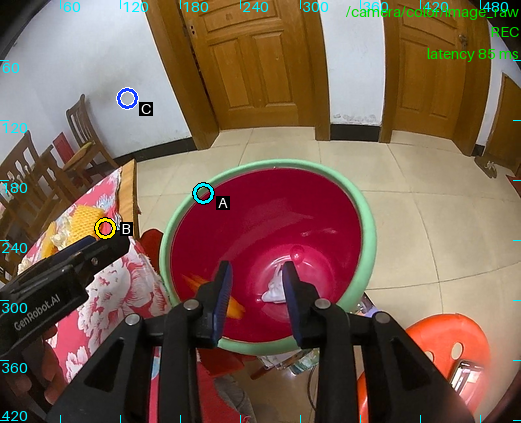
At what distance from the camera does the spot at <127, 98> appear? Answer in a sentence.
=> The distance from the camera to the spot at <127, 98> is 111.3 cm.
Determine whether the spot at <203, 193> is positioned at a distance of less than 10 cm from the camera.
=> No
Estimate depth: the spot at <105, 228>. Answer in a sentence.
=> The spot at <105, 228> has a depth from the camera of 24.6 cm.
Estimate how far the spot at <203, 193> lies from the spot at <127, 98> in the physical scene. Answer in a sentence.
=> The real-world distance between the spot at <127, 98> and the spot at <203, 193> is approximately 153.6 cm.
